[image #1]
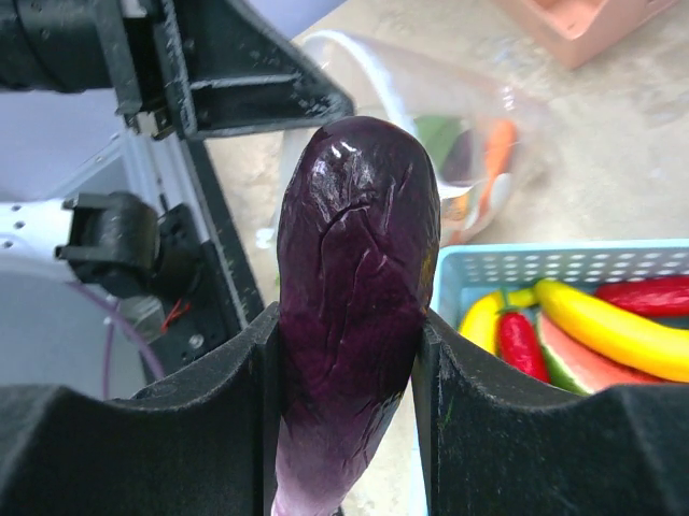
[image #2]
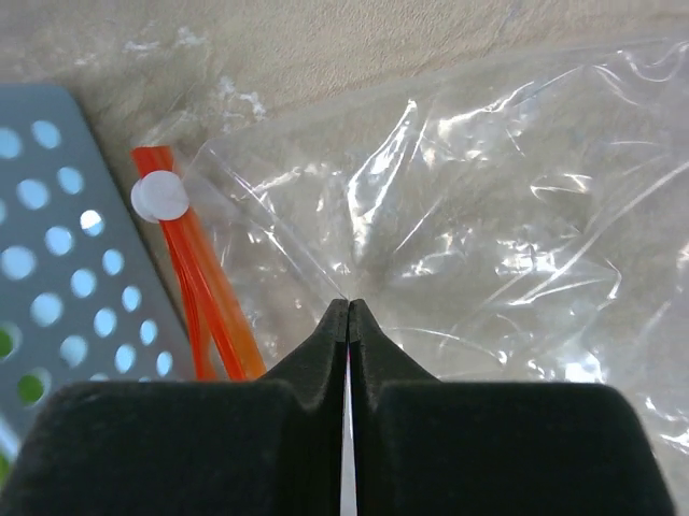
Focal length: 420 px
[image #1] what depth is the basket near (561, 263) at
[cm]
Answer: 30.6 cm or so.
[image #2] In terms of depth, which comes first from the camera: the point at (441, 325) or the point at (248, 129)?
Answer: The point at (248, 129) is closer.
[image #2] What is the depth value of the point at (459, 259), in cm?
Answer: I'd estimate 15.3 cm.
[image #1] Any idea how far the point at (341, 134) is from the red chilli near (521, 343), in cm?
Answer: Just about 26.8 cm.
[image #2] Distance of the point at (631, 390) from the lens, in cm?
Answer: 16.8 cm from the camera.
